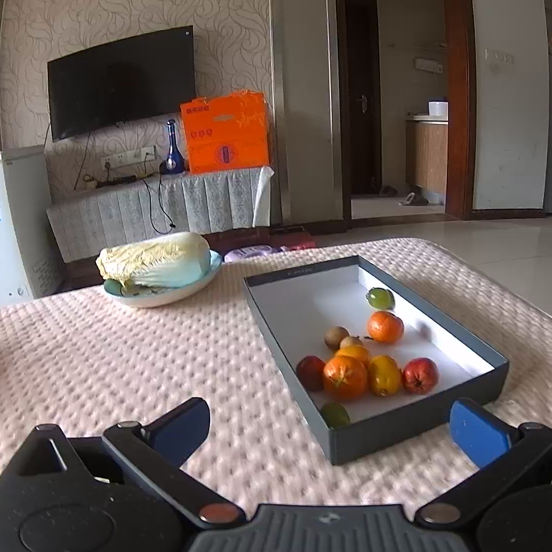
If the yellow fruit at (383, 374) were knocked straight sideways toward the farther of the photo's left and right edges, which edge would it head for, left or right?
Left
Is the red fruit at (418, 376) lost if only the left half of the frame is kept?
Yes
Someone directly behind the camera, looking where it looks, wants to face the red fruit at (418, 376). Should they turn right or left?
Right
